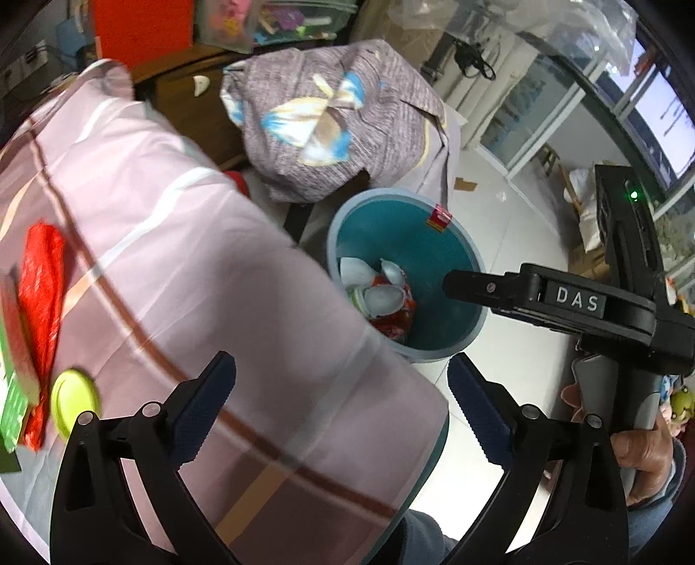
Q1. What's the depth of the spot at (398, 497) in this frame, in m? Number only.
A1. 0.134

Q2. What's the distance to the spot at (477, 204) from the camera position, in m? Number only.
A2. 1.119

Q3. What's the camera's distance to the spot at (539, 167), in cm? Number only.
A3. 175.1

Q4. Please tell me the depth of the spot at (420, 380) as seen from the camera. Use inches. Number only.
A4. 7.6

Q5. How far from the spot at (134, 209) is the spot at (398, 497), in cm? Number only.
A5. 30.6

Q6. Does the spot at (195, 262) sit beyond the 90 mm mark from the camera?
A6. Yes

